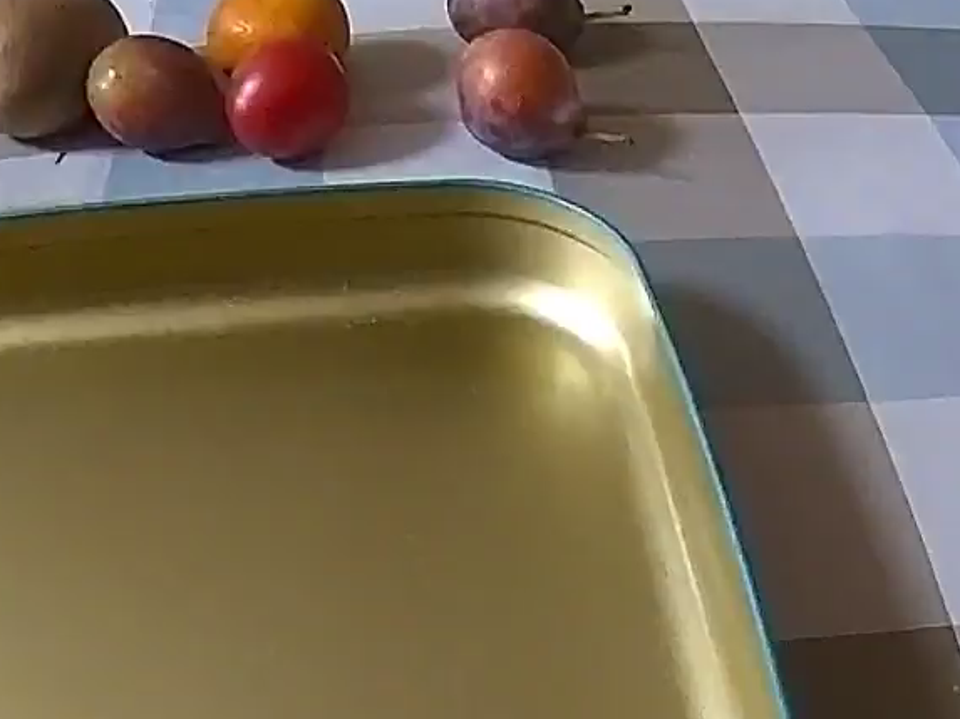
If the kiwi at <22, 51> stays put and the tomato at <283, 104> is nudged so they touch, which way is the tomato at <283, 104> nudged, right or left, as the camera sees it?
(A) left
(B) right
A
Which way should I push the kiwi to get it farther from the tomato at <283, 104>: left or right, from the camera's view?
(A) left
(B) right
A
